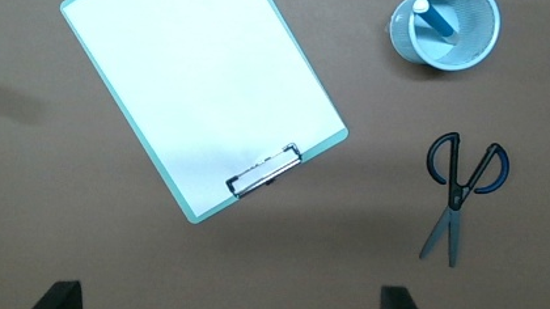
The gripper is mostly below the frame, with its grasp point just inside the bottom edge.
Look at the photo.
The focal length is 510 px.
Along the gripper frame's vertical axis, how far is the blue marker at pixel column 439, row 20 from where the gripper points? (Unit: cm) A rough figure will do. up: 11
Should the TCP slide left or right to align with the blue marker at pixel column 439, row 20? right
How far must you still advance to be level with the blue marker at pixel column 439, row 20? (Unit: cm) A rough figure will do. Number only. 37
